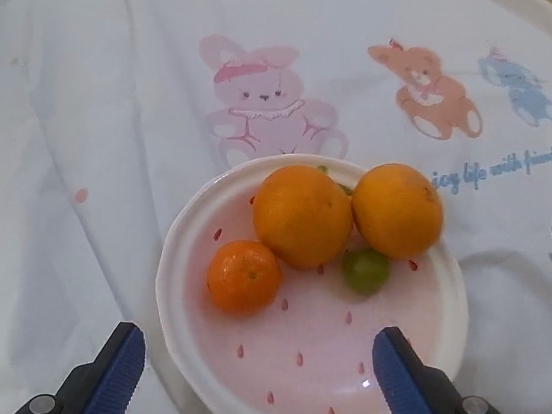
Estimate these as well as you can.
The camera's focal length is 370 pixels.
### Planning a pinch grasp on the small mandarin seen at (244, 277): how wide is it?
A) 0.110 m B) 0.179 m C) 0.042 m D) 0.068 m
C)

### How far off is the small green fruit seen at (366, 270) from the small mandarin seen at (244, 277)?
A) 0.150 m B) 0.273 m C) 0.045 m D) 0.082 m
D)

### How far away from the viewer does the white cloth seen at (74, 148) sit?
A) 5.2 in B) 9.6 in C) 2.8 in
B)

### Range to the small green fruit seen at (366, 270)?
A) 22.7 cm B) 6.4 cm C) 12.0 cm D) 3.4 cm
A)

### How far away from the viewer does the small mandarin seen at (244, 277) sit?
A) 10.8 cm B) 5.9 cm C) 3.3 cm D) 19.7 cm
D)

